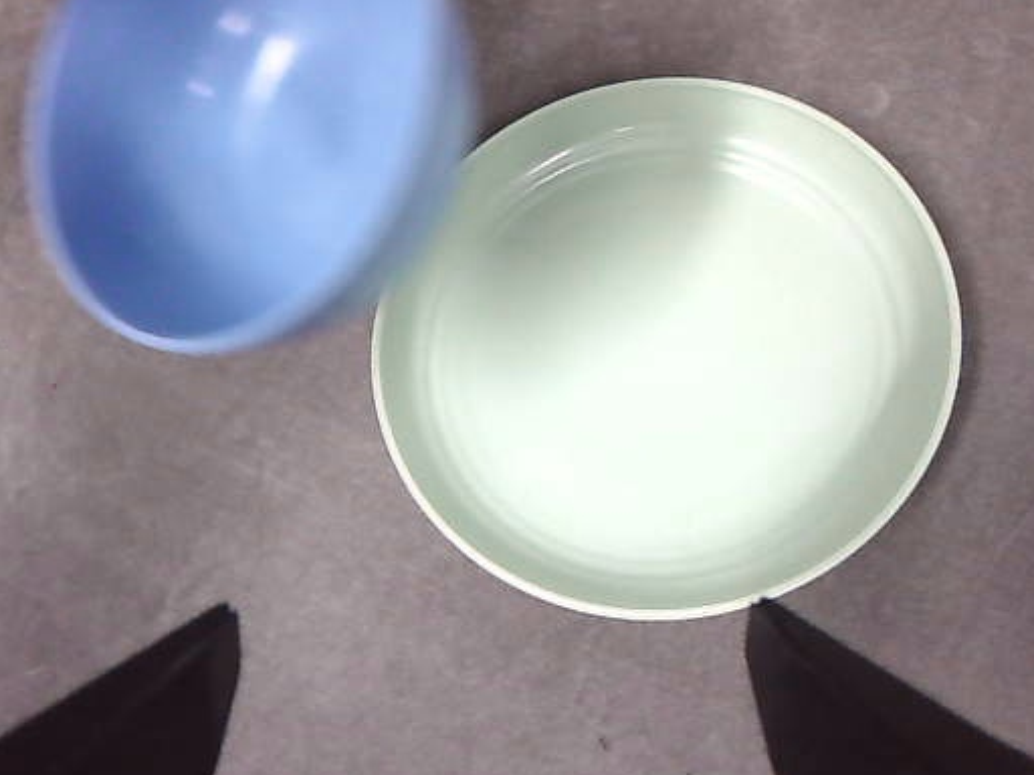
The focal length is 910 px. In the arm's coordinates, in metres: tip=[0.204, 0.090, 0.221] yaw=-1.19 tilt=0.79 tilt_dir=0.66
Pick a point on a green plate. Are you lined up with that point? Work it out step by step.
Green plate: pixel (667, 350)
Going straight down, the gripper lands at: (652, 717)
Gap right in the image ~ 0.015 m
Gap up in the image ~ 0.128 m
Image right, in the arm's axes = (cos(yaw), sin(yaw)) = (cos(-1.19), sin(-1.19)) = (0.372, -0.928)
Image up, in the arm's axes = (-sin(yaw), cos(yaw)) = (0.928, 0.372)
Move = gap right * image right + gap up * image up = 0.015 * (0.372, -0.928) + 0.128 * (0.928, 0.372) = (0.124, 0.034) m
Target = tip + move = (0.204, 0.090) + (0.124, 0.034) = (0.328, 0.124) m
Length of the move = sqrt(0.124**2 + 0.034**2) = 0.129 m
Lined up (within 0.02 m)? 0.129 >= 0.02, so no
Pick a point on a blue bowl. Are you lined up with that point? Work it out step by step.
Blue bowl: pixel (249, 124)
Going straight down, the gripper lands at: (652, 717)
Gap right in the image ~ -0.109 m
Gap up in the image ~ 0.178 m
Image right, in the arm's axes = (cos(yaw), sin(yaw)) = (cos(-1.19), sin(-1.19)) = (0.372, -0.928)
Image up, in the arm's axes = (-sin(yaw), cos(yaw)) = (0.928, 0.372)
Move = gap right * image right + gap up * image up = -0.109 * (0.372, -0.928) + 0.178 * (0.928, 0.372) = (0.125, 0.167) m
Target = tip + move = (0.204, 0.090) + (0.125, 0.167) = (0.329, 0.257) m
Length of the move = sqrt(0.125**2 + 0.167**2) = 0.209 m
Lined up (within 0.02 m)? 0.209 >= 0.02, so no
